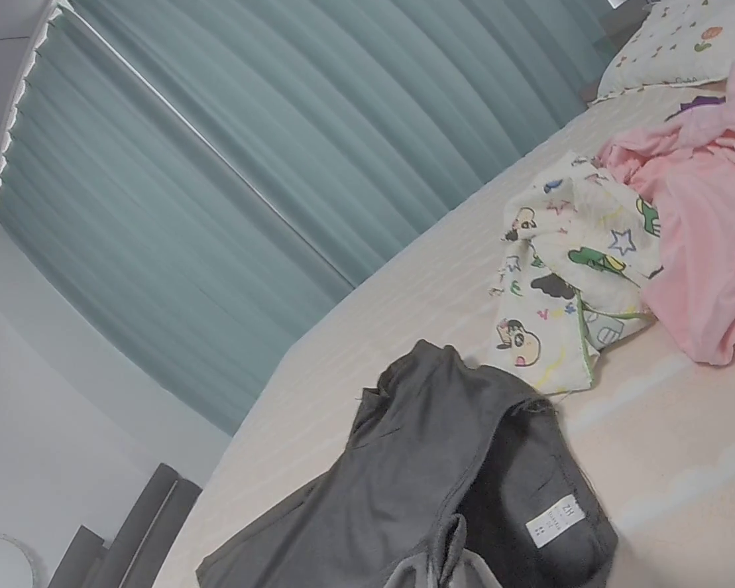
viewer distance to point (486, 268) (metres)	0.52
point (154, 262) distance to camera (metres)	1.96
viewer distance to point (407, 238) (metres)	1.67
depth to point (647, 151) (metres)	0.29
sensor-to-point (294, 155) distance (metres)	1.61
